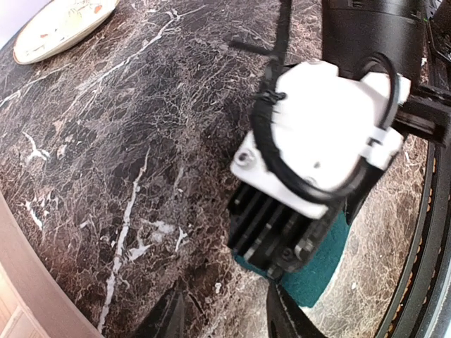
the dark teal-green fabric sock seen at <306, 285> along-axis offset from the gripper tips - 3 centimetres
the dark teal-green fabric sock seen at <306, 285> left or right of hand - right
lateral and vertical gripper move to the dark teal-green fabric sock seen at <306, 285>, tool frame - right by 5 centimetres; down by 4 centimetres
